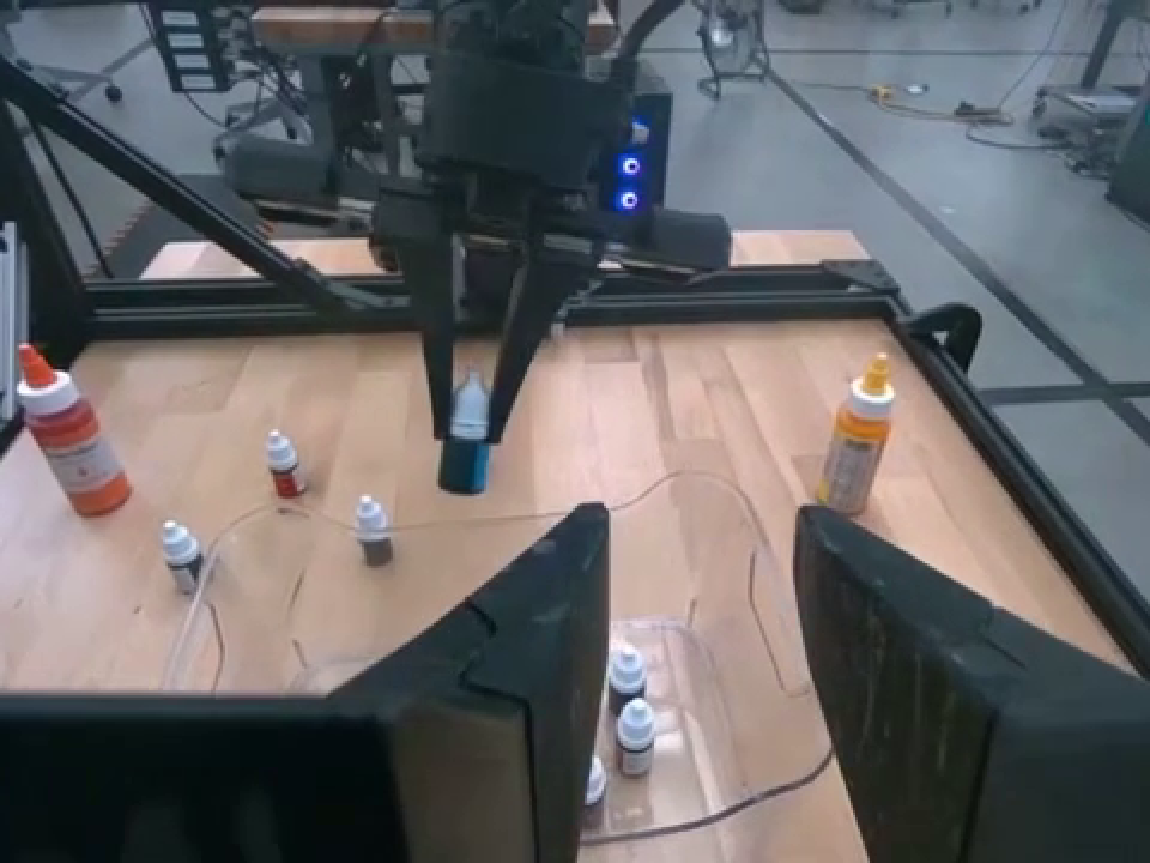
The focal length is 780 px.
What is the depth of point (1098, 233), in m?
3.278
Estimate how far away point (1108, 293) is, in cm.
283.6
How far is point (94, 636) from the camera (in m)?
0.432
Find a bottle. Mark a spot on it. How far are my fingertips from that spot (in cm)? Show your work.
Where the fingertips would meet: pixel (700, 565), depth ≈ 10.9 cm
Bottle: pixel (61, 418), depth ≈ 45.8 cm
Ahead = object depth - fingertip depth = 45.8 - 10.9 = 34.9 cm
Right of the fingertips ≈ -34.6 cm
Down from the fingertips ≈ -2.7 cm
Straight-line distance = √(ahead² + right² + down²) = √(34.9² + (-34.6)² + (-2.7)²) = 49.2 cm
